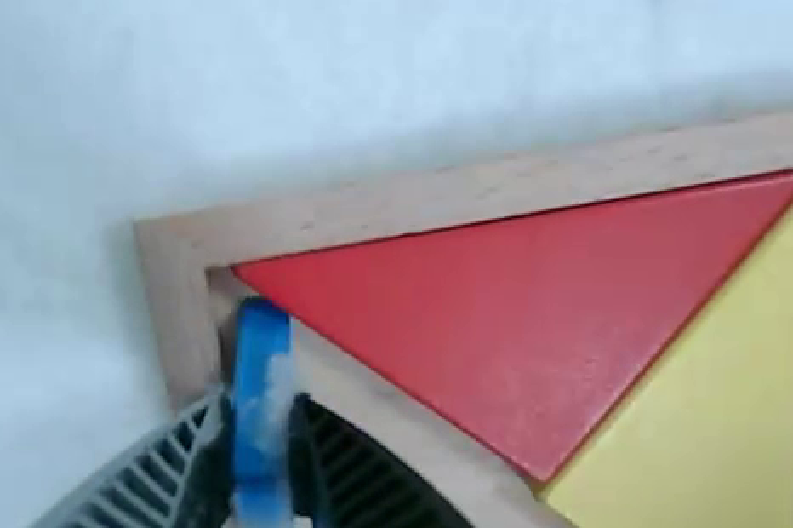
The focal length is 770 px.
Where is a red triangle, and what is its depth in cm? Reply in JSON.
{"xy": [518, 324], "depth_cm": 13.3}
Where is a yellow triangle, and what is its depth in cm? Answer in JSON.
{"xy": [681, 482], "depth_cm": 14.3}
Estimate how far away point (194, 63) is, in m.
0.127
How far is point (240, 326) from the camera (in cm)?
13.4
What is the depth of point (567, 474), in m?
0.140
